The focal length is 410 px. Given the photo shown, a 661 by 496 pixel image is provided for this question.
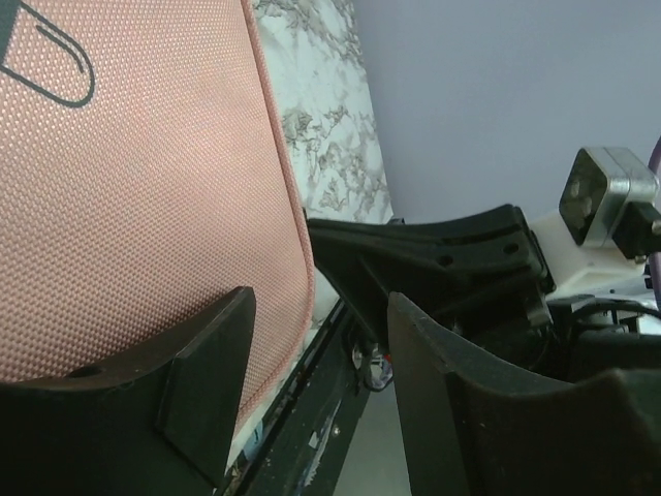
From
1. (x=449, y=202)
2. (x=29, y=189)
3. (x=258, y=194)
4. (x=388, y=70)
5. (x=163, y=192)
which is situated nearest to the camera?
(x=29, y=189)

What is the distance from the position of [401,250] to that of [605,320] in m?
0.173

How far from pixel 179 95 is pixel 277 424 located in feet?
0.966

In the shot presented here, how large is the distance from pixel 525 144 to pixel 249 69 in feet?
2.149

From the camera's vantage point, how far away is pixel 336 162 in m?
0.521

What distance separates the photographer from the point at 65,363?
9.6 centimetres

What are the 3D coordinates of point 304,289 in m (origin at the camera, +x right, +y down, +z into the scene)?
(-0.014, 0.017, 0.190)

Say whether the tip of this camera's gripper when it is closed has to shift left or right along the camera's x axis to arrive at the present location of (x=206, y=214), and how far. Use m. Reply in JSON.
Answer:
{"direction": "left", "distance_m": 0.037}

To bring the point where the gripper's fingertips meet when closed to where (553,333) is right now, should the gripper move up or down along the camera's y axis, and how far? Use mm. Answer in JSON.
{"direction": "down", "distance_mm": 31}

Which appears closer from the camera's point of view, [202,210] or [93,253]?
[93,253]

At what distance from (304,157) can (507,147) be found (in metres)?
0.444

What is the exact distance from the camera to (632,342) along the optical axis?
21.3 cm

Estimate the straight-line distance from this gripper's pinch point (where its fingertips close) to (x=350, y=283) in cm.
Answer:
8.5

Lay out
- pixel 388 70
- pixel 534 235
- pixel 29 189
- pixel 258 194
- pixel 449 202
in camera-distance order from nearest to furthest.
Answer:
pixel 29 189 → pixel 258 194 → pixel 534 235 → pixel 388 70 → pixel 449 202

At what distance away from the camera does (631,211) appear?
7.12 inches

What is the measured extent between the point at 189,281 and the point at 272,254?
0.149ft

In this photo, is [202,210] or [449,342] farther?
[202,210]

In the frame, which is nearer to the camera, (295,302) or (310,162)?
(295,302)

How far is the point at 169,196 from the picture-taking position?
0.126 meters

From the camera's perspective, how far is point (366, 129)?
0.667 meters

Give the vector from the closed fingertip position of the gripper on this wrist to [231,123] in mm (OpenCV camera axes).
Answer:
(-32, -68, 5)

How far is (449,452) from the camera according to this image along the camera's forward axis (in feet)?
0.234

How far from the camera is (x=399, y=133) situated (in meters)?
0.749

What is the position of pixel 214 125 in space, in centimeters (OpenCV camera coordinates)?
(-4.3, -4.6, 14.5)

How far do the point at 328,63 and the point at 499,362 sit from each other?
52.7 centimetres

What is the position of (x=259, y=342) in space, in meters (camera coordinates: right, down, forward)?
(-0.029, 0.035, 0.159)

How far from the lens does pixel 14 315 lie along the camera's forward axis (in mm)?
87
